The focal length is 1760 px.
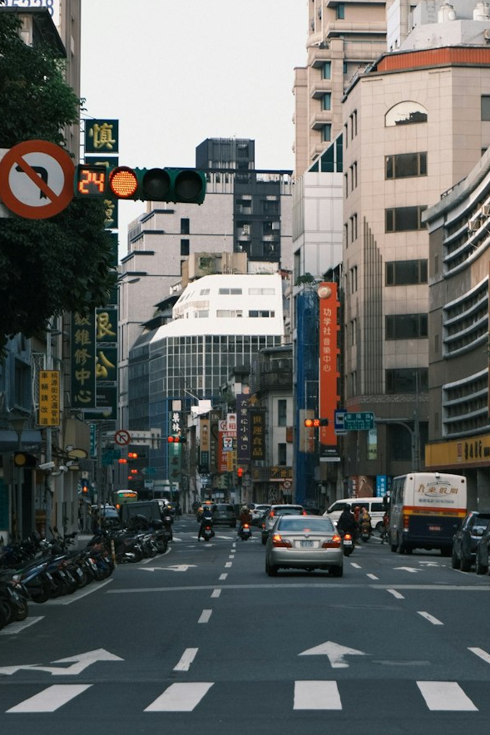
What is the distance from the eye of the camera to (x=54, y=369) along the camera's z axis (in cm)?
7785

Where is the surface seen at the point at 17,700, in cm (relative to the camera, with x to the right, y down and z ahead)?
(-202, 294, 1578)

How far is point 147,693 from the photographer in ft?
53.5

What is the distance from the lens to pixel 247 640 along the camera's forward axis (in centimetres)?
2214

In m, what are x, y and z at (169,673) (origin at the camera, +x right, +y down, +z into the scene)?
(-0.78, 3.15, 18.31)

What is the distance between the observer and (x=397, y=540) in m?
57.8

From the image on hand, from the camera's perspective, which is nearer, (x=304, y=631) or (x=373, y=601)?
(x=304, y=631)

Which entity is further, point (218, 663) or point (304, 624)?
point (304, 624)

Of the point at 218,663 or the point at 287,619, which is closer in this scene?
the point at 218,663

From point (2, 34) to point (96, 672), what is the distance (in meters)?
8.87

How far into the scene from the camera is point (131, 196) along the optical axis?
16.2m

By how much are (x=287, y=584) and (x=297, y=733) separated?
71.7ft

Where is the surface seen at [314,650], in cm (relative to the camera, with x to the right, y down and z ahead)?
(82, 329, 2065)

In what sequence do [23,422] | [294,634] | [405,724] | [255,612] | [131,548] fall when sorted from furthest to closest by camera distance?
[131,548], [23,422], [255,612], [294,634], [405,724]

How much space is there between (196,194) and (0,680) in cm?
536

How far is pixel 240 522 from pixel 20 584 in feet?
171

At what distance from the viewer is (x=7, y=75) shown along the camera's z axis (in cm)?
2312

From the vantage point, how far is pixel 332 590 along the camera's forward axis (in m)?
32.3

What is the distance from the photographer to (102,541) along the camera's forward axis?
131 feet

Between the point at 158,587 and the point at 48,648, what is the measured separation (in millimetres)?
13879

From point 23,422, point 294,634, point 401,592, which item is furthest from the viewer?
point 23,422

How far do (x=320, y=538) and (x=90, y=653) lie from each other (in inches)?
659

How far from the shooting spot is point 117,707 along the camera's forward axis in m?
15.0
